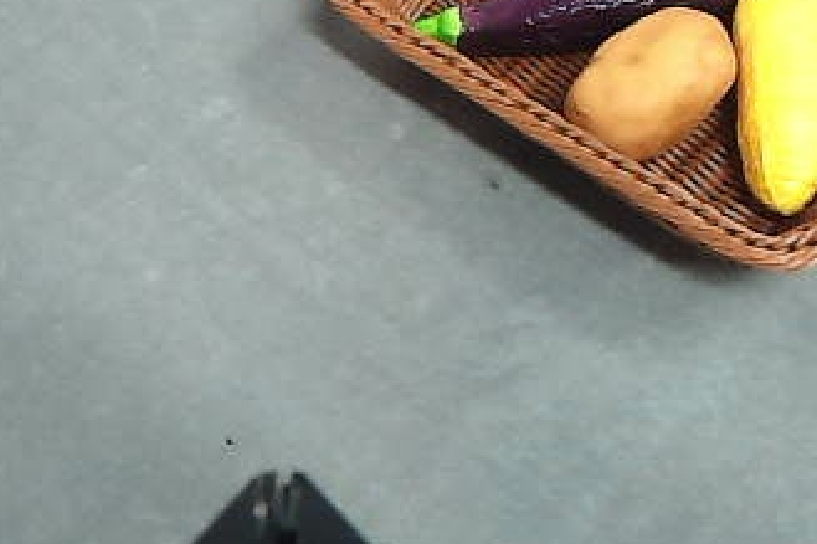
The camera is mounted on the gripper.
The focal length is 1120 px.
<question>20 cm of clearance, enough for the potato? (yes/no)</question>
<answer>Yes</answer>
